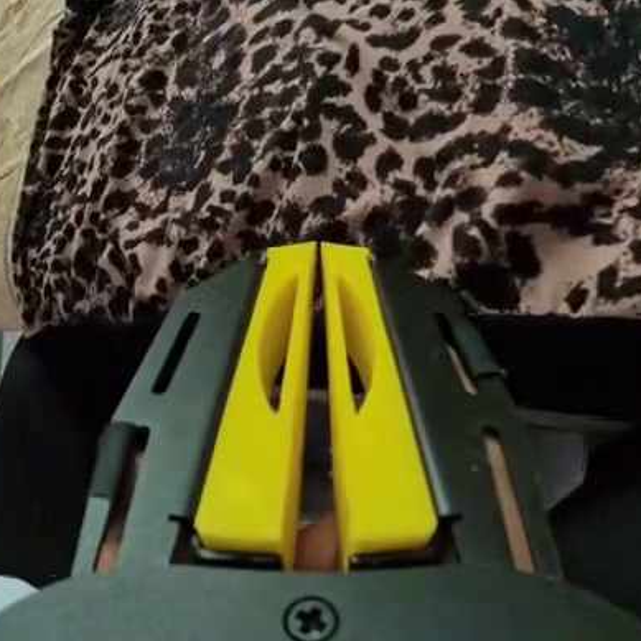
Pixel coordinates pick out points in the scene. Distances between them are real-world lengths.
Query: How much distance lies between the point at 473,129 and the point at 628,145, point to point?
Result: about 0.095 m
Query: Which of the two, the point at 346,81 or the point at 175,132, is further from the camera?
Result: the point at 175,132
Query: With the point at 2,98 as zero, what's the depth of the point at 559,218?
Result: about -0.448 m
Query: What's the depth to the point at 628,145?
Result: about 0.208 m
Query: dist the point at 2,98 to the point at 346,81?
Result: about 0.760 m
